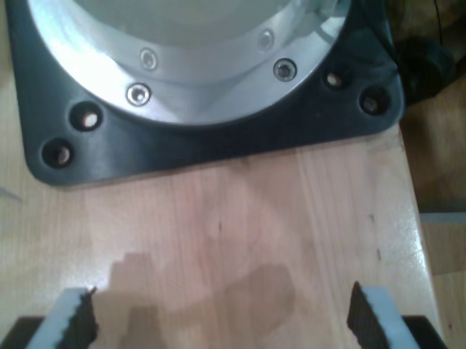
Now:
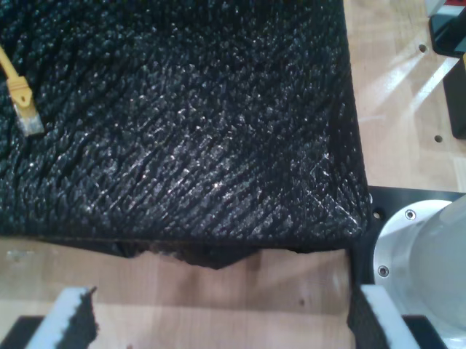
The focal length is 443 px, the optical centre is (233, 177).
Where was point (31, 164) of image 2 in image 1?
out of view
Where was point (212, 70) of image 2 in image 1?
out of view
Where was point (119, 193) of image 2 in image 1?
out of view
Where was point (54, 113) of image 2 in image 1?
out of view
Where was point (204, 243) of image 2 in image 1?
out of view
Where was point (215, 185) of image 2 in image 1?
out of view
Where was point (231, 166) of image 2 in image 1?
out of view
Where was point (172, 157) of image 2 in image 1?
out of view
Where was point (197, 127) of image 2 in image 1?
out of view
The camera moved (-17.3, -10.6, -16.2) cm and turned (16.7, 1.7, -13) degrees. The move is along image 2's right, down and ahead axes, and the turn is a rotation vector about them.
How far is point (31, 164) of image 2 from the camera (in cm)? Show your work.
In image 1: out of view, so can't triangulate
Depth by eye ≈ 26.1 cm
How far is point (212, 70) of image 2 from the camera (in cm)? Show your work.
In image 1: out of view, so can't triangulate
Depth by eye ≈ 29.9 cm
